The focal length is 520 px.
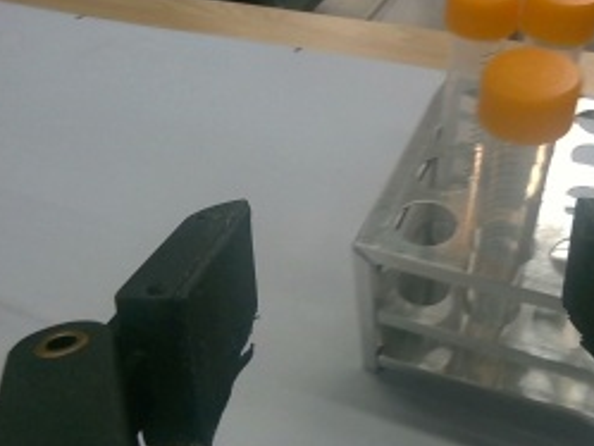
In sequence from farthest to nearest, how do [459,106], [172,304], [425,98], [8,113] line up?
[8,113] → [425,98] → [459,106] → [172,304]

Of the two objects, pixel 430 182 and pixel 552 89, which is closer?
pixel 552 89

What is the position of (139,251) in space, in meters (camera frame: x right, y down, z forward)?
(-0.074, 0.014, 0.263)

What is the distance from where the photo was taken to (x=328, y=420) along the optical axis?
0.620 feet

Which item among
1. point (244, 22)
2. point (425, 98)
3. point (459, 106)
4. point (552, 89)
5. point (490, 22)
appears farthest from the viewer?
point (244, 22)

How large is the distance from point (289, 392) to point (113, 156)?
190 millimetres

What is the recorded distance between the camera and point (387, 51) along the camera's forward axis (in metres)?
0.419

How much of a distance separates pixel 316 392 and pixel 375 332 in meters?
0.039

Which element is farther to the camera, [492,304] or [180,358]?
[492,304]

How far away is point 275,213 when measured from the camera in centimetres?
27.1

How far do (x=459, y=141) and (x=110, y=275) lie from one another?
171 millimetres

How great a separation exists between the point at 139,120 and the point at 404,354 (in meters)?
0.240

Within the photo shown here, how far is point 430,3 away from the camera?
200.4 centimetres

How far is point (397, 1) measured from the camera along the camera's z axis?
2.042 metres

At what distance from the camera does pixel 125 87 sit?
0.376 metres

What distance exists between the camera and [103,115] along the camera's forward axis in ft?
1.162

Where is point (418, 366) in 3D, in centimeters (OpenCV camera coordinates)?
(4.4, 5.2, 18.2)

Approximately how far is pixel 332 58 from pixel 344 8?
179.3 centimetres

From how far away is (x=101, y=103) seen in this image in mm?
364

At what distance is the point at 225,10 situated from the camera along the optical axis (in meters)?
0.501

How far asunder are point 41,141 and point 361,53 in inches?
9.34

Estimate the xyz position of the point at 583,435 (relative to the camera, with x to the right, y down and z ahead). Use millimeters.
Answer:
(102, 76, 170)

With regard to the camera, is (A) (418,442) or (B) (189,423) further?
(A) (418,442)
